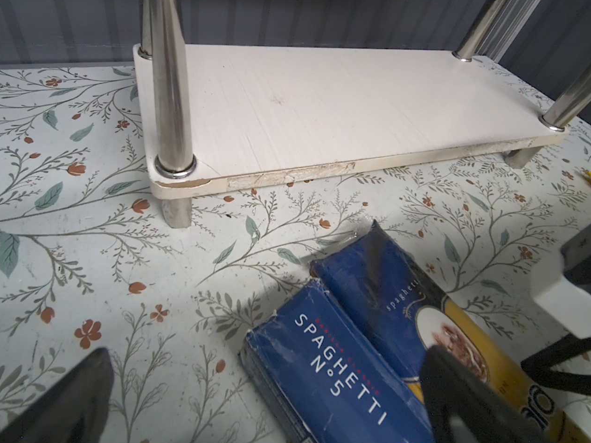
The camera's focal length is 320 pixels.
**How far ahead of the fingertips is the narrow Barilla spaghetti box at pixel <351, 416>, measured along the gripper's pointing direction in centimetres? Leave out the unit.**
3.7

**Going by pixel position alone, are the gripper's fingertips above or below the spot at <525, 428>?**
above

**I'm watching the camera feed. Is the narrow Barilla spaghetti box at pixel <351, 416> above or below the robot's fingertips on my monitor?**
below

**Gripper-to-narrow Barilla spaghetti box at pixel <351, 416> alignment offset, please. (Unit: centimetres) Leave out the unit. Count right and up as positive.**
4.7, -9.4

